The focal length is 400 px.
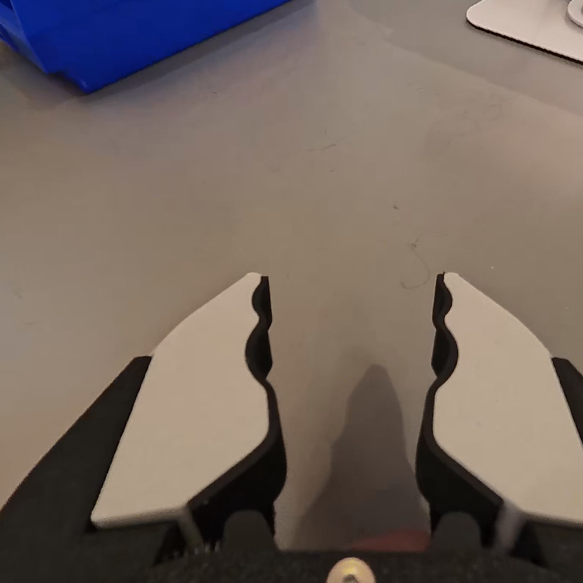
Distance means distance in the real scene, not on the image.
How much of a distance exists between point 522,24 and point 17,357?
0.449 metres

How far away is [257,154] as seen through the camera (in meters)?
0.296

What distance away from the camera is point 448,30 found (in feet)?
1.178

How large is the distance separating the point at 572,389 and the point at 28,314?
0.259 metres

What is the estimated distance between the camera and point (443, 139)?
0.271 meters

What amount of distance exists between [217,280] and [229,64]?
9.58 inches

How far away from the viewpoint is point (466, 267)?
206mm

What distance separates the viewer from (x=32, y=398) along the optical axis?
0.694 ft

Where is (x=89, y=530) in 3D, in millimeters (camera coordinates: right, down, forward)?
(-28, 35, 63)

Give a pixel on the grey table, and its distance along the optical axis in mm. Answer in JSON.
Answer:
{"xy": [395, 148], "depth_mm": 275}

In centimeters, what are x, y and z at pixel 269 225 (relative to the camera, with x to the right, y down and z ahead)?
(-1.1, -4.0, 25.3)

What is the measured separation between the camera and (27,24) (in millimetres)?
327

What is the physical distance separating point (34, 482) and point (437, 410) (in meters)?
0.069

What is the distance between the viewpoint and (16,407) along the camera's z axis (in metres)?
0.210

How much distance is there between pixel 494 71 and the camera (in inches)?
12.18
